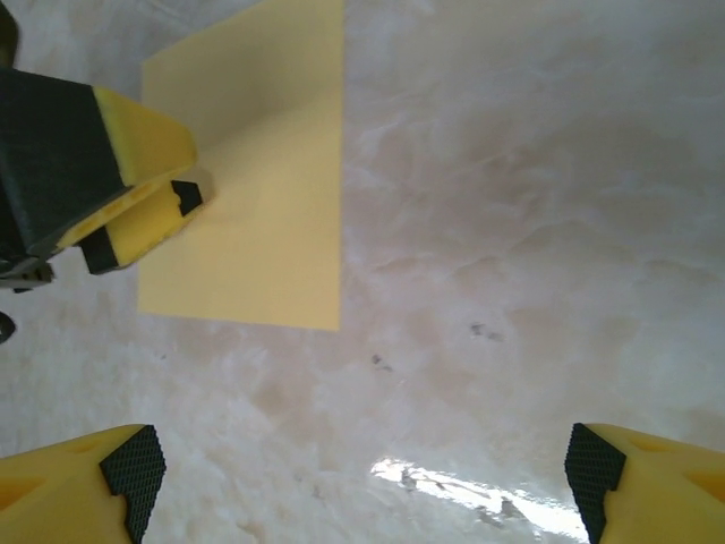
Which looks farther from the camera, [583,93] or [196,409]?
[196,409]

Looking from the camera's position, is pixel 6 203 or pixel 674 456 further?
pixel 6 203

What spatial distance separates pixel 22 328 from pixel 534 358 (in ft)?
1.670

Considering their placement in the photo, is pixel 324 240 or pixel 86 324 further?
pixel 86 324

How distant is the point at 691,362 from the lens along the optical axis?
5.67 inches

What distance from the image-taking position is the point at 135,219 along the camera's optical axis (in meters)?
0.258

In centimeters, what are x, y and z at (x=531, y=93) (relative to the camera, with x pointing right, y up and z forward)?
(6.6, 7.2, 17.4)

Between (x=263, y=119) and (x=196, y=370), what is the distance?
6.46 inches

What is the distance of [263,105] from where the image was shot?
0.259 m

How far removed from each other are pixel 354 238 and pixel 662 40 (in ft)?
0.465

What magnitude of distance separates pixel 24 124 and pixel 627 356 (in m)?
0.214

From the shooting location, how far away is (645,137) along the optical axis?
152mm

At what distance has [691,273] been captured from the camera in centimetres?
14.4

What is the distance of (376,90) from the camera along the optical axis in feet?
0.705

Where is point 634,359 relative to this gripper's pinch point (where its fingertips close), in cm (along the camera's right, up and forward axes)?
(9.4, 0.7, 6.0)

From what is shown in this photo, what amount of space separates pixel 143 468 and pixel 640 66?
19.1 centimetres

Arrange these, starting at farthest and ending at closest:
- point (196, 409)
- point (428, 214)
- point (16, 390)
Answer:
point (16, 390) > point (196, 409) > point (428, 214)

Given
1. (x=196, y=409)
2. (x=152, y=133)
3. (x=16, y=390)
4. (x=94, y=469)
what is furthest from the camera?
(x=16, y=390)

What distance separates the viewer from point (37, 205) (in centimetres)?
14.0

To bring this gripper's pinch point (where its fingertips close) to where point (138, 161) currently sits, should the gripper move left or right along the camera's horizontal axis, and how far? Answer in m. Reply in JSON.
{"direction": "left", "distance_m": 0.079}

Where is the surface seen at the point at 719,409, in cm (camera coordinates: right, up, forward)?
(11.3, -4.2, 14.0)

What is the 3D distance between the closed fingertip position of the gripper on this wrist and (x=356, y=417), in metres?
0.130

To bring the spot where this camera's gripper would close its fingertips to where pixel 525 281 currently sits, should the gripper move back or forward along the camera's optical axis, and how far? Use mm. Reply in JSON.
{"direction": "forward", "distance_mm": 81}

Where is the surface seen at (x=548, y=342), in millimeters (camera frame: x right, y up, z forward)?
(71, -25, 169)

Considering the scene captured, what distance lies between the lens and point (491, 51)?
0.183m

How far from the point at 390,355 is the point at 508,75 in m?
0.130

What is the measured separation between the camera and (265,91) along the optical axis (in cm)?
25.8
